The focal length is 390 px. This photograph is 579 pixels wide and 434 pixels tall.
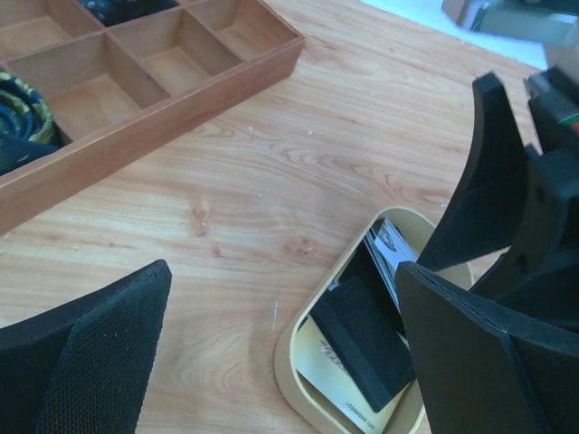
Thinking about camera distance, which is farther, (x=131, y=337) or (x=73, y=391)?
(x=131, y=337)

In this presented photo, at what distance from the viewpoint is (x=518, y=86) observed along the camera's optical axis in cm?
63.2

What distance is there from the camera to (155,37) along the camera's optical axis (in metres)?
0.362

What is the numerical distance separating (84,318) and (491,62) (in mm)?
726

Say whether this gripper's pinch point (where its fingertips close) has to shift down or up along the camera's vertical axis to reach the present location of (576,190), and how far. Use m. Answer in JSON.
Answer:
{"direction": "up", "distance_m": 0.028}

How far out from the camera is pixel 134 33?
1.117 feet

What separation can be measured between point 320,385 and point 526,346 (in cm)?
21.0

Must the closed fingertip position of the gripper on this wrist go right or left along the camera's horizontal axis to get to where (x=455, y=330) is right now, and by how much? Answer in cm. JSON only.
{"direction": "right", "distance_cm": 4.4}

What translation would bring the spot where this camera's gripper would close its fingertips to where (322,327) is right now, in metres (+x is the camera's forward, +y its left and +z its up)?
(0.128, -0.026, -0.059)

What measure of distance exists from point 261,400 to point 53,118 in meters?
0.233

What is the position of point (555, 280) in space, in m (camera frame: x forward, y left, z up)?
(0.160, -0.109, -0.026)

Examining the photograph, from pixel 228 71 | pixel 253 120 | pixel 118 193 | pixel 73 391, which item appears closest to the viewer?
pixel 73 391

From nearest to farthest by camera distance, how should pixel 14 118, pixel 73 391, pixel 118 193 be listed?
pixel 73 391 → pixel 14 118 → pixel 118 193

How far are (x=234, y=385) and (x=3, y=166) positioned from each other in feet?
0.652

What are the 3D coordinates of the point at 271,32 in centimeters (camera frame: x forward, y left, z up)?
(41.9, 1.9, 19.8)

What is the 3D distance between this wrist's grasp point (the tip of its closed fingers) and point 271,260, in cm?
16.9

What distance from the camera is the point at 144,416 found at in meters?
0.234

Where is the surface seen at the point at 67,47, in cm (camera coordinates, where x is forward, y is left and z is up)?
(30.0, 17.3, 13.2)

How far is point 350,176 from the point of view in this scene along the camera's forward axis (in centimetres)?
39.7

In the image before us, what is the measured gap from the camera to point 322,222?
355mm

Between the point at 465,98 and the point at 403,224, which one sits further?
the point at 465,98

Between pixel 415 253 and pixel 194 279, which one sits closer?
pixel 194 279

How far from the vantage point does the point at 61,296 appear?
251 mm

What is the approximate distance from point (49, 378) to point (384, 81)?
1.656 ft

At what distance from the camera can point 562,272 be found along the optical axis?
0.516 feet

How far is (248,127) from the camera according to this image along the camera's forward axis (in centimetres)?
38.2

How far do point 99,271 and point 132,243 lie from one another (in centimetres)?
3.0
